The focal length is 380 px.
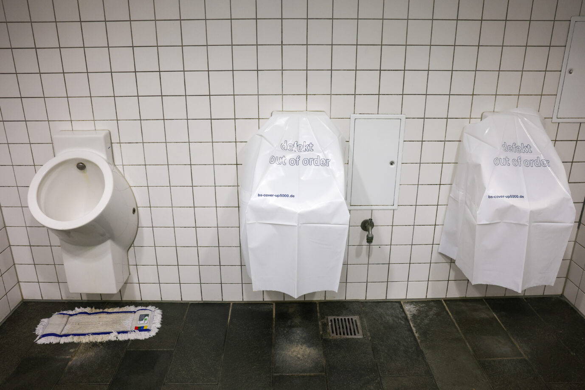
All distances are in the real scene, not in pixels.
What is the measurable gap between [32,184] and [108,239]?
0.44 meters

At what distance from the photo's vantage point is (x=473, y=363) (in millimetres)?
1921

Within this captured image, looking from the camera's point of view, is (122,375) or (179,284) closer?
(122,375)

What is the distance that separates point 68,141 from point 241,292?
1.29 metres

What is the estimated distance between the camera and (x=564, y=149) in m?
2.16

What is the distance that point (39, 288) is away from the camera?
2381 millimetres

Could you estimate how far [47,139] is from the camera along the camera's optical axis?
209 cm

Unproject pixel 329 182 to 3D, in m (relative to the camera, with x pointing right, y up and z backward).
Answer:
(0.17, 0.05, -1.70)

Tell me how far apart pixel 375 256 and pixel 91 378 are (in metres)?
1.64

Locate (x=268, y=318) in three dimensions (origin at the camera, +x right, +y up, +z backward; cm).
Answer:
(-14, -72, -224)

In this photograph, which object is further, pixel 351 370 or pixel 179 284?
pixel 179 284

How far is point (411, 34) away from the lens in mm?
1960

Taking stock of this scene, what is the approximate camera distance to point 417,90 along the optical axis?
2041 mm

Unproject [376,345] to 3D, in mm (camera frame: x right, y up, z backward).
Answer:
(448, -803, -2039)

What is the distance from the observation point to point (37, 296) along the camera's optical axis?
2.40 meters

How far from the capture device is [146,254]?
2301 millimetres

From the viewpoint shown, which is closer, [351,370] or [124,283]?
[351,370]

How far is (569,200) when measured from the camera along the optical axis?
1832 millimetres

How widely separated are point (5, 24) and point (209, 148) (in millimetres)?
1180

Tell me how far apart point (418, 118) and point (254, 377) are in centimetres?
158

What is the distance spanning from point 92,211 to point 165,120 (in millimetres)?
600
